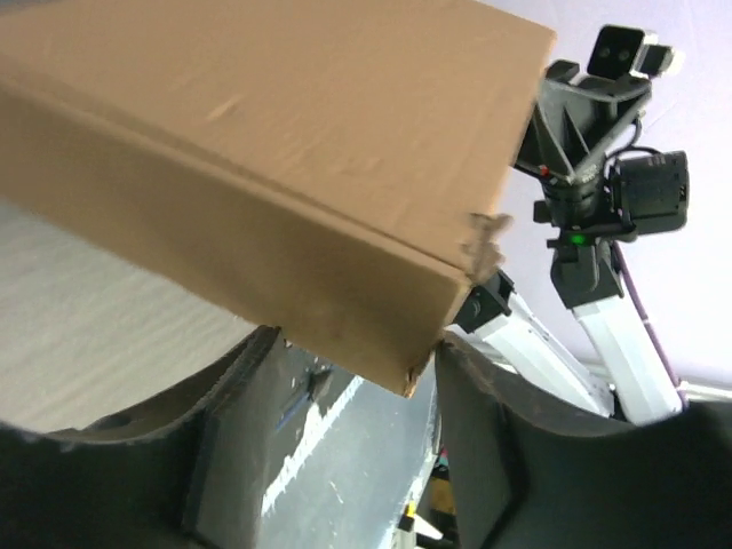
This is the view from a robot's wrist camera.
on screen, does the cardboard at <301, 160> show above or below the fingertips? In the photo, the cardboard at <301, 160> is above the fingertips.
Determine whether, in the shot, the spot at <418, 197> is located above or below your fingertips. The spot at <418, 197> appears above the fingertips in the shot.
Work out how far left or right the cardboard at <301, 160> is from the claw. Estimate: 1.3 cm left.
